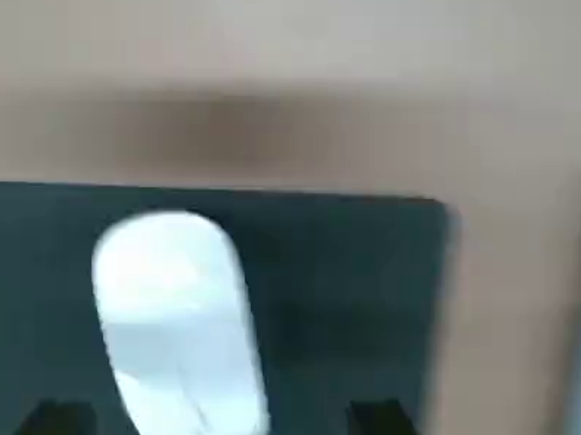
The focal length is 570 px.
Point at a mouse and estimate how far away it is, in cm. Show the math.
Location: (180, 329)
Endpoints: (107, 351), (252, 320)
Apparent span = √((252 − 107)² + (351 − 320)²) = 148 px
True span ≈ 5.8 cm
Distance from the camera = focal length × true span ÷ apparent span = 570 × 5.8 ÷ 148 = 22.3 cm
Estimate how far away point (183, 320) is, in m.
0.222
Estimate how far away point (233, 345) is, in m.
0.229
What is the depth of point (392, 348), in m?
0.250
